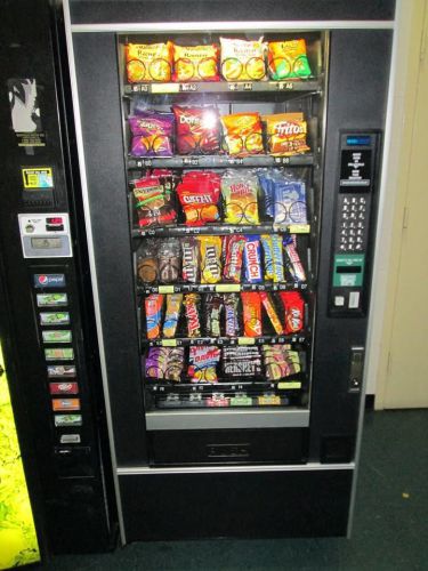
(1) what is distance of the metal trim frame at (234, 25) to the camera
Solution: around 155cm
